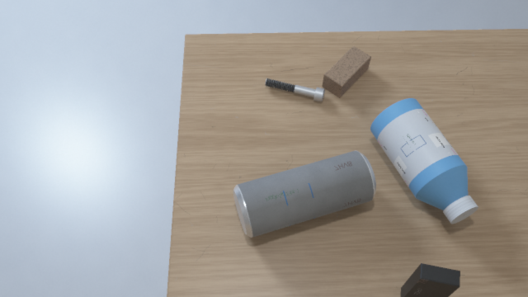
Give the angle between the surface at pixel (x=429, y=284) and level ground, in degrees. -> approximately 89 deg
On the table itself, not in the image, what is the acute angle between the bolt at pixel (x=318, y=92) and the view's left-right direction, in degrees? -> approximately 17 deg
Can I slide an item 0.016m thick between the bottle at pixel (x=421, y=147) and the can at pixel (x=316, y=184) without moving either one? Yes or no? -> yes
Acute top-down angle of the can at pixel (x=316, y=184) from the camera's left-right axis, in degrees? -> approximately 18 deg
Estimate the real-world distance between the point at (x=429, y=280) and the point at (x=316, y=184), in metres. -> approximately 0.131m
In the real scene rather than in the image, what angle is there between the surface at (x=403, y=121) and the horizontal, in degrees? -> approximately 20 deg
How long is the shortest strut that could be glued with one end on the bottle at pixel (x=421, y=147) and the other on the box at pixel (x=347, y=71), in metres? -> approximately 0.063m
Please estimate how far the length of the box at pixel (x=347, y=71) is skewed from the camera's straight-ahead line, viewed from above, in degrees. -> approximately 40 deg
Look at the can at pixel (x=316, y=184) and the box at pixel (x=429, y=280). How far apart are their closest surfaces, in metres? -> approximately 0.084m
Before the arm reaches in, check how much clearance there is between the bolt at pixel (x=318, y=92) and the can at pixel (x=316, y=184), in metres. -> approximately 0.088m
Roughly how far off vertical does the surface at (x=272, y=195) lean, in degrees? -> approximately 81 deg
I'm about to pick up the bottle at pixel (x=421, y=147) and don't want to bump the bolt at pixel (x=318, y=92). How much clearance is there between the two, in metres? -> approximately 0.070m
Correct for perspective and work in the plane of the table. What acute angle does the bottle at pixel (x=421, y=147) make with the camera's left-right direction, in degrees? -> approximately 65 deg
